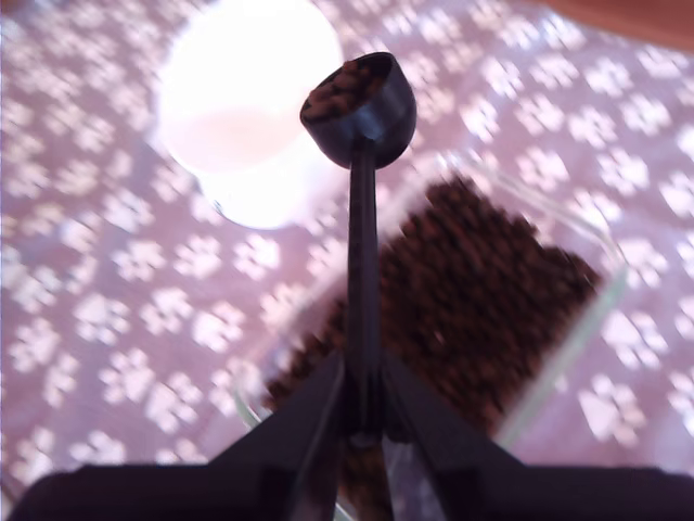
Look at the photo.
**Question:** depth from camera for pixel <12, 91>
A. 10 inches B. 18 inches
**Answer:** B

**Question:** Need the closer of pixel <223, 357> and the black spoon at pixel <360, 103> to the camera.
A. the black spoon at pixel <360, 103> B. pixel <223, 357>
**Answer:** A

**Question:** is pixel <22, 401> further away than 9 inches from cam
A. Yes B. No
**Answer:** A

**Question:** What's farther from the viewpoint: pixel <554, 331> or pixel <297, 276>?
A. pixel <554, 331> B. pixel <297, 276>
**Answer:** B

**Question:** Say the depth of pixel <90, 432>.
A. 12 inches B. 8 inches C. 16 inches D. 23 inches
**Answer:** A

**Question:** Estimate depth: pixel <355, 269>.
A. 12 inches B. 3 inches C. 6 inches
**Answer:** C

